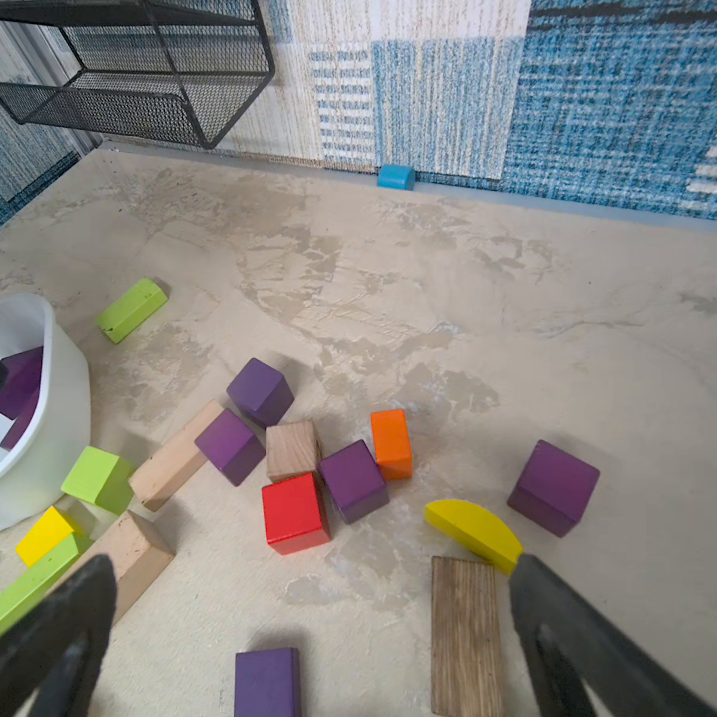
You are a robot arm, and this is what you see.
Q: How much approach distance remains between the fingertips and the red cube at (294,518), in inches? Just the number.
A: 3.7
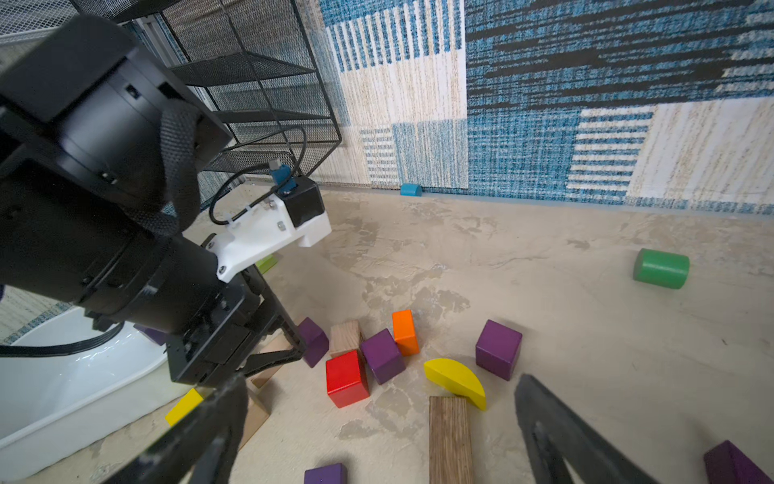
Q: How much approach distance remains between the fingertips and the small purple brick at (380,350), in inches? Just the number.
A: 4.6
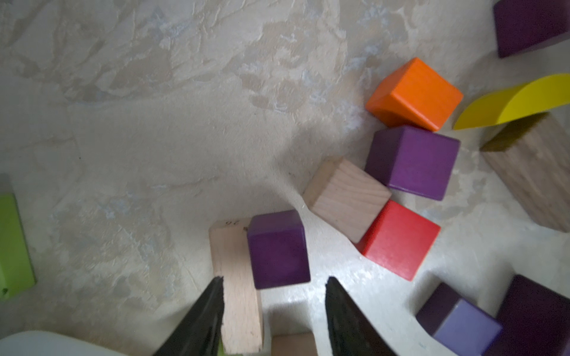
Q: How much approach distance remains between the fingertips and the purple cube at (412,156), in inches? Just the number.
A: 1.0
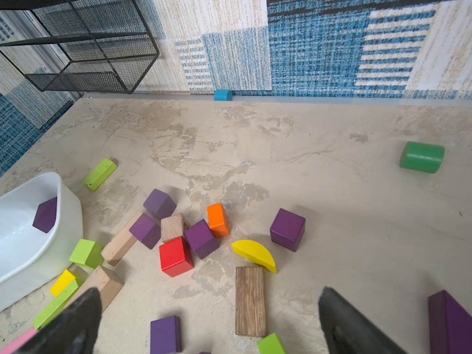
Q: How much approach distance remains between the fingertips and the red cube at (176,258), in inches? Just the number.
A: 5.1
